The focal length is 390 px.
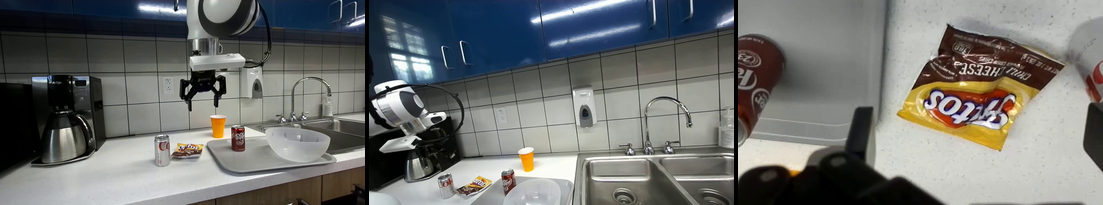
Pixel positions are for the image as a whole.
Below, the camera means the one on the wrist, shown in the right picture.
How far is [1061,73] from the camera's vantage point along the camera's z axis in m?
0.404

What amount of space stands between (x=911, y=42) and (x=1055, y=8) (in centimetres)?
13.7

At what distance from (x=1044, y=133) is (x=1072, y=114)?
0.130 feet

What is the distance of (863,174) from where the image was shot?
10.7 cm

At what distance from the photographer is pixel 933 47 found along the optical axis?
1.271 ft

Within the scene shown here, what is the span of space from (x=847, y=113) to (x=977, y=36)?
0.183m

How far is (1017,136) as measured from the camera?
46.5 centimetres

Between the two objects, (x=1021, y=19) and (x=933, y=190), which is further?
(x=933, y=190)

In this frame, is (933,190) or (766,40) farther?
(933,190)

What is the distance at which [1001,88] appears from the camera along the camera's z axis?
394 mm

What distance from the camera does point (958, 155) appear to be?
0.491 metres

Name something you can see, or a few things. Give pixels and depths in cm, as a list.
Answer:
- chip bag (983, 85): 37.7 cm

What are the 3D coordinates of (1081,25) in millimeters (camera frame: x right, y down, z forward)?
(149, -71, 365)

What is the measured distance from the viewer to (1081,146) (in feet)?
1.547

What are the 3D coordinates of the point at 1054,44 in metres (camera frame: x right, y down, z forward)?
(0.129, -0.056, 0.381)

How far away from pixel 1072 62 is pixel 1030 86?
51mm

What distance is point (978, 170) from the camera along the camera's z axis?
19.98 inches

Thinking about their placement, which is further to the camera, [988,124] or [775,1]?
[988,124]
